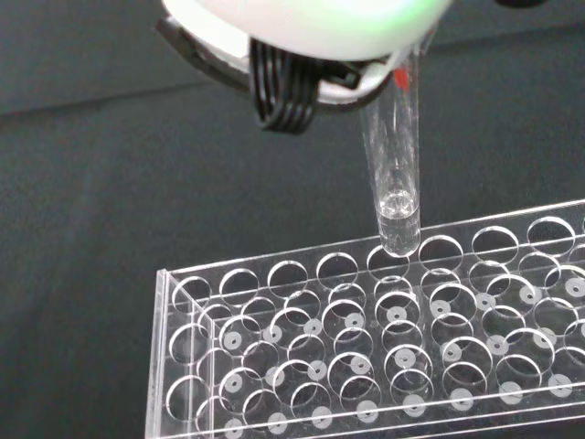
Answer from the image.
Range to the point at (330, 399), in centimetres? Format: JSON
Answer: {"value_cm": 29.7}
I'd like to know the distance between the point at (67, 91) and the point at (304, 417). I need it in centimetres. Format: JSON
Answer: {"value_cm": 34.4}
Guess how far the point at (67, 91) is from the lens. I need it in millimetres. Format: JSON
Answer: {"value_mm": 478}
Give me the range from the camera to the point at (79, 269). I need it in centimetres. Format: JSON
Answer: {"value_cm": 37.9}
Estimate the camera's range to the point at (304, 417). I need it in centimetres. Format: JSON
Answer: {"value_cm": 29.5}
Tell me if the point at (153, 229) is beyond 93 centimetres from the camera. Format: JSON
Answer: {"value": false}
